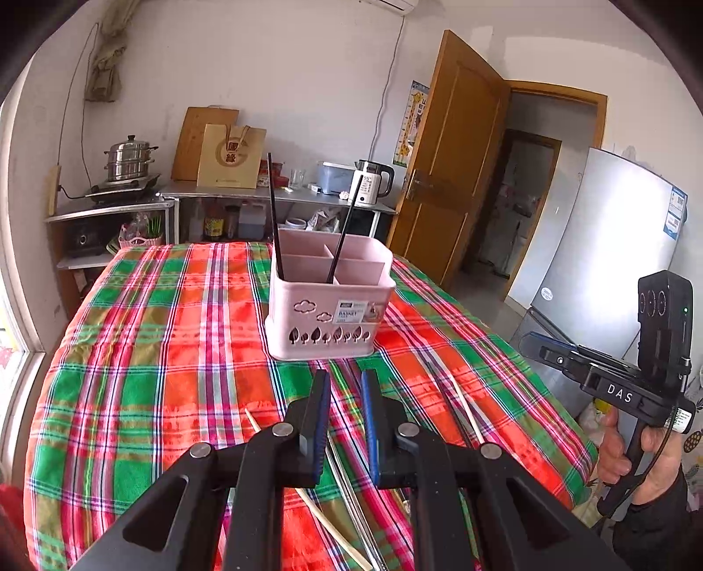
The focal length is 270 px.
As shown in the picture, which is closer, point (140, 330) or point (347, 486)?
point (347, 486)

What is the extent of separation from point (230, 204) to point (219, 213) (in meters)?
0.080

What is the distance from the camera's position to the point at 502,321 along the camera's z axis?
2339mm

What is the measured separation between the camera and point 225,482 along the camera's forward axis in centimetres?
6.8

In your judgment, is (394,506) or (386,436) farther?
(394,506)

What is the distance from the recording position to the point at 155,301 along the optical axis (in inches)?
13.77

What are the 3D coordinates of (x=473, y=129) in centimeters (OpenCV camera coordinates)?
(80.5, -114.5, 132.5)

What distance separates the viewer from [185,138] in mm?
1062

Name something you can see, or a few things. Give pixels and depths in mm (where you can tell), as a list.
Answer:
- plaid-covered table (154, 352): 271 mm
- steamer pot (130, 158)
- pink utensil basket (330, 308): 316 mm
- white kettle (371, 185): 1267 mm

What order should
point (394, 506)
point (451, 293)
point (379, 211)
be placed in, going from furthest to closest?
1. point (451, 293)
2. point (379, 211)
3. point (394, 506)

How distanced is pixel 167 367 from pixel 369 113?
181.1cm

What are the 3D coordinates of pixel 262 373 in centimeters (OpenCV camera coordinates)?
(-10.0, 7.8, 30.1)

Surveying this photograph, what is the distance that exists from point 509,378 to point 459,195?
1.560m

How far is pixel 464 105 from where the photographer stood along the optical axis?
1.188m

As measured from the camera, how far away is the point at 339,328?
343 millimetres

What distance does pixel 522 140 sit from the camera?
231.9 cm

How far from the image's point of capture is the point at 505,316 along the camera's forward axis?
246.2cm

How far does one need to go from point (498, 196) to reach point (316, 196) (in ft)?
9.766
